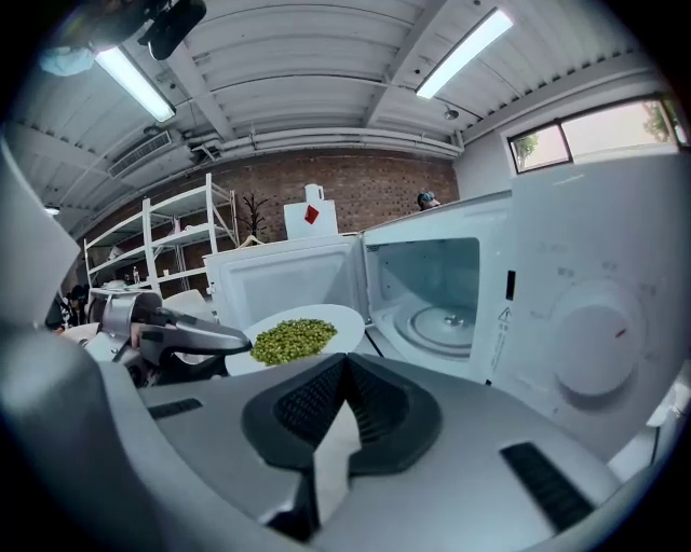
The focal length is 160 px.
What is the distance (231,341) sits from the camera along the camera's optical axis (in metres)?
0.139

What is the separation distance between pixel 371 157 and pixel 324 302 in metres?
2.465

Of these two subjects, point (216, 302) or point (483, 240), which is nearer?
point (483, 240)

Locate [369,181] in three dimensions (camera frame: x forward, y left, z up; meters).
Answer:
(2.099, -0.327, 1.274)

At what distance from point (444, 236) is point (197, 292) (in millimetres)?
1770

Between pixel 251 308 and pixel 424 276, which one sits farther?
pixel 424 276

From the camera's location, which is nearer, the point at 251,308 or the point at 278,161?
the point at 251,308

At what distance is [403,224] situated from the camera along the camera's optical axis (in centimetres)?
19.1

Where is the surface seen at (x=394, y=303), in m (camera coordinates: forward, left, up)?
(0.394, -0.121, -0.080)

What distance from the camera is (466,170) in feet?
6.856

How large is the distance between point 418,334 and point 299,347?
210 mm

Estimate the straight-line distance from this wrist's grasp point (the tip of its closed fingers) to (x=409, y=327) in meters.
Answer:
0.227

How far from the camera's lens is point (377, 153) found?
2.065 m

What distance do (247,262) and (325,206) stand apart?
1.354 m

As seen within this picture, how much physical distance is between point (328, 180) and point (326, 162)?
279 millimetres

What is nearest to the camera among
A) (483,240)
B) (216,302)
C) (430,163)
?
(483,240)

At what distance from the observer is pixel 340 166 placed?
2001mm

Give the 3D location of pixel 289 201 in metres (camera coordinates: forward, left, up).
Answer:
(1.939, 0.734, 0.919)

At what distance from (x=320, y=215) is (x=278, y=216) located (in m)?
0.780

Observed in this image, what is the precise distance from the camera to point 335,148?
6.400ft

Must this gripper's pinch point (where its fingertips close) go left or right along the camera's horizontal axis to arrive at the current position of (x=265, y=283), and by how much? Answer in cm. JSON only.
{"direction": "left", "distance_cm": 16.1}

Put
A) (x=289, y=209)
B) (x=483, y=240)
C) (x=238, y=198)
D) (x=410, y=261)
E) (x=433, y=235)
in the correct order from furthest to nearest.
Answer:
(x=238, y=198) > (x=289, y=209) > (x=410, y=261) > (x=433, y=235) > (x=483, y=240)

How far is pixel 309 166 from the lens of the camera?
1.925 meters

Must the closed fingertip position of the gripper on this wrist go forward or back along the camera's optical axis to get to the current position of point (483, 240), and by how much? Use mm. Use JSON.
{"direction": "back", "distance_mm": 21}

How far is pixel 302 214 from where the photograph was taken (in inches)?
57.60

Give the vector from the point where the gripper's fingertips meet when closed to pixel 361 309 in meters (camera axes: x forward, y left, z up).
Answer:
(0.274, -0.042, -0.039)

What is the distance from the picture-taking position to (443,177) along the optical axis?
2302 millimetres
